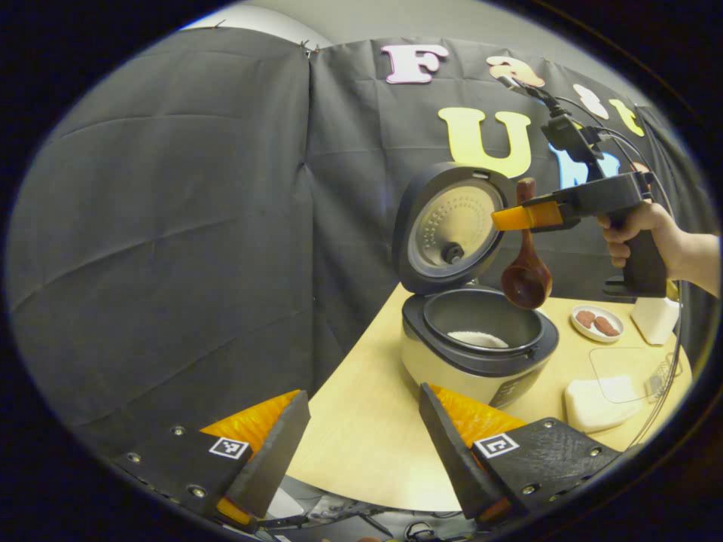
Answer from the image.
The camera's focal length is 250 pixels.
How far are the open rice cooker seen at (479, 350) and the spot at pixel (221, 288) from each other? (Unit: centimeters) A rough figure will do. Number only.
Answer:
67
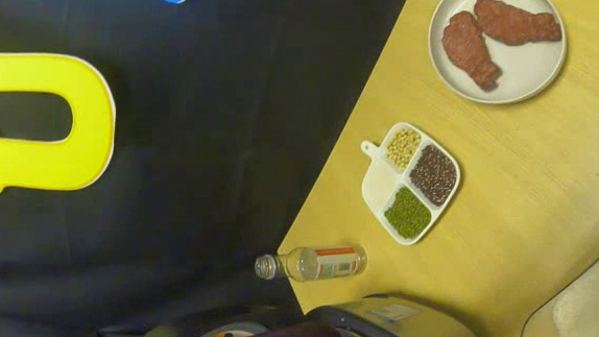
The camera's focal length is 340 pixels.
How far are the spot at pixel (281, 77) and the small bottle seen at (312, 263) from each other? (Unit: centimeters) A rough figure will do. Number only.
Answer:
37
